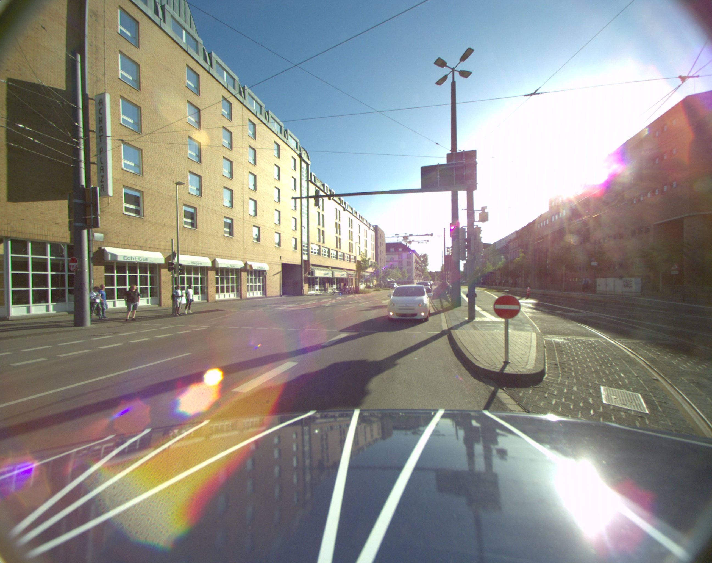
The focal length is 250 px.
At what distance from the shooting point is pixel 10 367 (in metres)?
5.68

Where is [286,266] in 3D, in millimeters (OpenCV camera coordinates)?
(-10465, -2629, 36997)

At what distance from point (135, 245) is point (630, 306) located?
100 ft

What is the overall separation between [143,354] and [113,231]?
13.3m

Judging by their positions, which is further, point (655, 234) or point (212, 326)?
point (655, 234)

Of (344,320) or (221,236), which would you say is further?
(221,236)

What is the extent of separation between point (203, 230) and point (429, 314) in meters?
19.4

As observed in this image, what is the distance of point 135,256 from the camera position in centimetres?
1582

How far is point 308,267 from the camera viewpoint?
1535 inches

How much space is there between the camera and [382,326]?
9.31 m

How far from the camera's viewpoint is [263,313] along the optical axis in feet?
50.9

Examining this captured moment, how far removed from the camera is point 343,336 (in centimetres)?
808

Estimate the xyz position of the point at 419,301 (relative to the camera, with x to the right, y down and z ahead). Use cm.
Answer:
(260, 72, 1041)

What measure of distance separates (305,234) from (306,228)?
3.56 ft

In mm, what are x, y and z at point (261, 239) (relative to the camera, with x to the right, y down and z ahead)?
(-10594, -4929, 27766)

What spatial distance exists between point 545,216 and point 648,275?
3612 cm

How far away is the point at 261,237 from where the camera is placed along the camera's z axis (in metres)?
27.7

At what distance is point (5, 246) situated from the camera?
41.6 ft

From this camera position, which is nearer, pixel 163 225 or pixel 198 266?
pixel 163 225

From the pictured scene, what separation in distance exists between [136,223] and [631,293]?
3489cm

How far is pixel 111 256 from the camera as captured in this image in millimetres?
14594

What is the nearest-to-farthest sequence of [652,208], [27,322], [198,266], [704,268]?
[27,322] → [198,266] → [704,268] → [652,208]

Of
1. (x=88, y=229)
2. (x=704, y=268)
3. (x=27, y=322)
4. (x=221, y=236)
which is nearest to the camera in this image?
(x=88, y=229)
